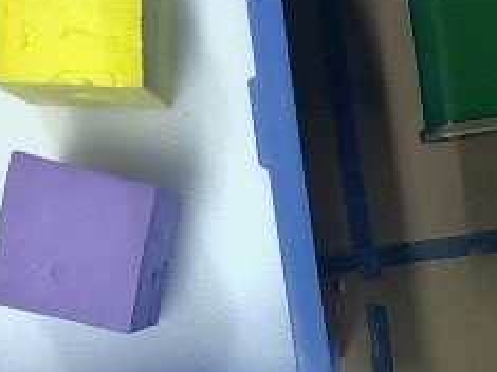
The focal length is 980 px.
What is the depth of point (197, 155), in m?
0.425
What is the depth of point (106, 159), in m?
0.426
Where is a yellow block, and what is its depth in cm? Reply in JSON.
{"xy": [72, 13], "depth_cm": 36.6}
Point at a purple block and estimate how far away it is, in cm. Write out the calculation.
Position in the image: (81, 244)
Opposite edges: (65, 320), (98, 172)
Apparent size = sqrt((98 - 65)^2 + (320 - 172)^2) = 152 px
Real size ≈ 5.8 cm
Depth = focal length * real size / apparent size = 980 * 5.8 / 152 = 37.4 cm
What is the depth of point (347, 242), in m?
0.459
